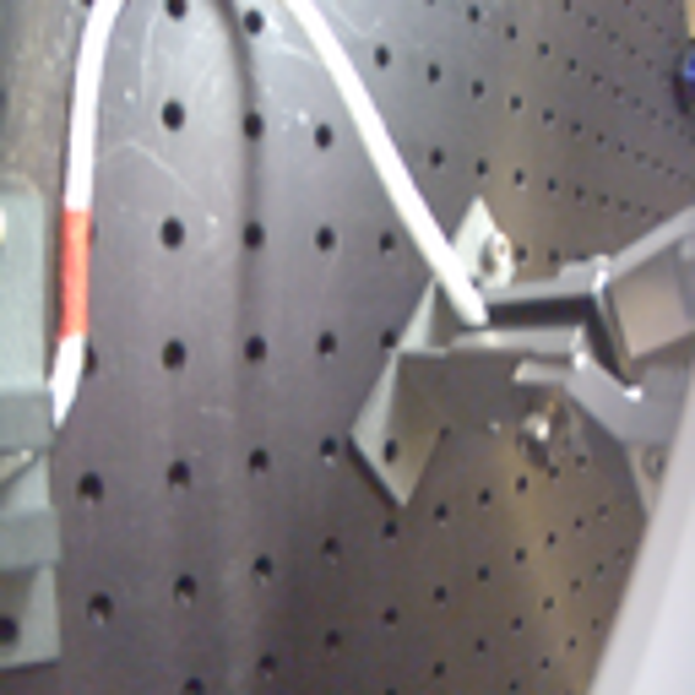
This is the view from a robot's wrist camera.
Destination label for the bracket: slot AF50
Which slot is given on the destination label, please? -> Slot AF50
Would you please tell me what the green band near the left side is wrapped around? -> The band is red, not green.
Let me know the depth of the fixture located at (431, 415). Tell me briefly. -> Looks like 201mm.
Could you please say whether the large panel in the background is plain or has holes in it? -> The panel has many holes in it.
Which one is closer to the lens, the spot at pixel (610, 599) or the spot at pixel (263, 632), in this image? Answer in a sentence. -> The spot at pixel (263, 632) is closer to the camera.
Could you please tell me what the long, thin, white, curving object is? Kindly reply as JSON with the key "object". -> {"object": "cable"}
